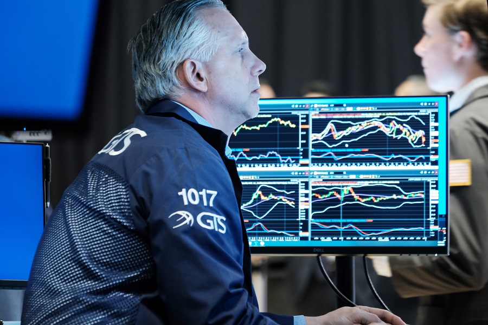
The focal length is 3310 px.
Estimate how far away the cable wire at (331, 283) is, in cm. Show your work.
Edge pixels: (316, 256), (353, 306)
Physical size ≈ 12.7 cm
Size in the image = √((353 - 316)² + (306 - 256)²) = 62 px
Distance = focal length × physical size / size in the image = 3310 × 12.7 / 62 = 678.0 cm
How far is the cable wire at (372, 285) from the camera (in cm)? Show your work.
Edge pixels: (363, 255), (389, 312)
Physical size ≈ 12.6 cm
Size in the image = √((389 - 363)² + (312 - 255)²) = 63 px
Distance = focal length × physical size / size in the image = 3310 × 12.6 / 63 = 662.0 cm
